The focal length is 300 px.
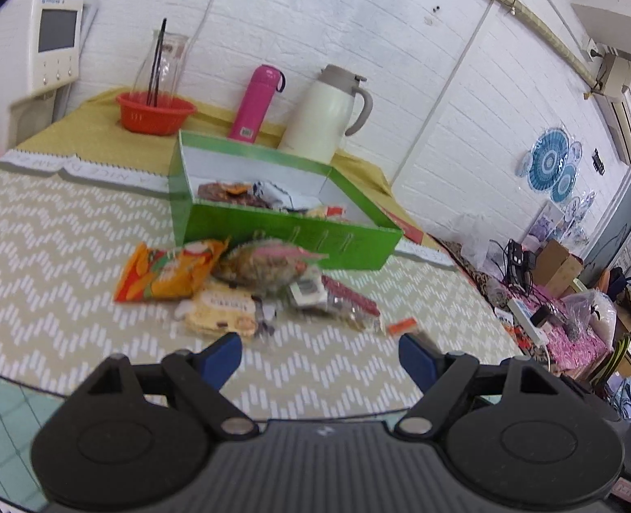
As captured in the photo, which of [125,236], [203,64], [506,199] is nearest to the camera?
[125,236]

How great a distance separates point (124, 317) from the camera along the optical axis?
0.196 m

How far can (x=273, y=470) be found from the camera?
0.144 ft

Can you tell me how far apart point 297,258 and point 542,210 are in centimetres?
144.6

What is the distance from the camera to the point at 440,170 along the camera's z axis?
0.909 m

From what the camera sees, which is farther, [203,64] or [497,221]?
[497,221]

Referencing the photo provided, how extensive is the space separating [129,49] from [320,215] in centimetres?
62.9

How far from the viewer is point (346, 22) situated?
0.581m

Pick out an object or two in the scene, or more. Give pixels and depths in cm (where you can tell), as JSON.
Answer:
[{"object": "clear mixed-snack bag", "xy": [266, 266]}, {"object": "small orange wrapper", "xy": [402, 326]}, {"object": "red-strip pack", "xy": [347, 304], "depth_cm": 28.7}, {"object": "zigzag cloth", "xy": [53, 254]}, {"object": "glass carafe", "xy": [163, 66]}, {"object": "green box", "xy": [278, 233]}]

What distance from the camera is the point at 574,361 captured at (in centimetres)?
75.5

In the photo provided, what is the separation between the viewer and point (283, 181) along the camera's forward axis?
0.504 meters

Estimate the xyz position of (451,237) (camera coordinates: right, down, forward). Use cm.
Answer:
(52.9, -7.6, 110.3)

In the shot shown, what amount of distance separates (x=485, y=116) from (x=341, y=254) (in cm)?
83.2

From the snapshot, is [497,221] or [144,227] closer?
[144,227]

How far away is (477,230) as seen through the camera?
99.9 centimetres

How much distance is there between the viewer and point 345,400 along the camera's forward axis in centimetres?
22.6

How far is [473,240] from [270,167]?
806mm

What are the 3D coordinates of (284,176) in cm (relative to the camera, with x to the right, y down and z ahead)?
(-5.2, -13.5, 50.1)
